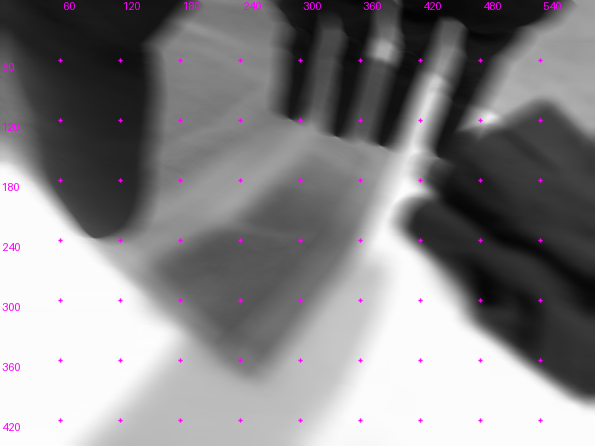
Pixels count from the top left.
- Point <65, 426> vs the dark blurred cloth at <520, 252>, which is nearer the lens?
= point <65, 426>
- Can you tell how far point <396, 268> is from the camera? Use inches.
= 9
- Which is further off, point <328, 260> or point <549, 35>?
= point <549, 35>
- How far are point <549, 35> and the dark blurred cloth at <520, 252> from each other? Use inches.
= 17
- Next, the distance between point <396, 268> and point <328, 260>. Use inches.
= 2
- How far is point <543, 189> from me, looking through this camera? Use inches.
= 9
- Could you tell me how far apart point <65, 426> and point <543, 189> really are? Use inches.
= 11
